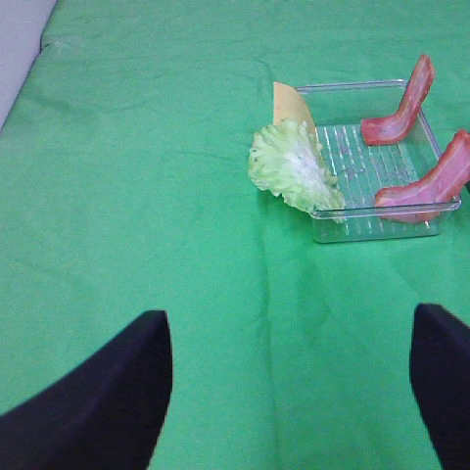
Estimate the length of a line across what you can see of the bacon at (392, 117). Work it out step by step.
Real size ≈ 10.2 cm
Opposite edges: (369, 144), (435, 71)
Size in pixels = √((435 − 369)² + (144 − 71)²) = 98 px
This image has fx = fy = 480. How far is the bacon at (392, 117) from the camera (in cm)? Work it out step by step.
Depth = focal length × real size / size in pixels = 480 × 10.2 / 98 = 50.0 cm
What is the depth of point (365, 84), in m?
0.538
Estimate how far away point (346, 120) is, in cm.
56.6
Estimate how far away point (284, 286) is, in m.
0.419
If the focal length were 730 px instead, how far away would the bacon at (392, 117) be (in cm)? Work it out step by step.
Depth = focal length × real size / size in pixels = 730 × 10.2 / 98 = 76.0 cm
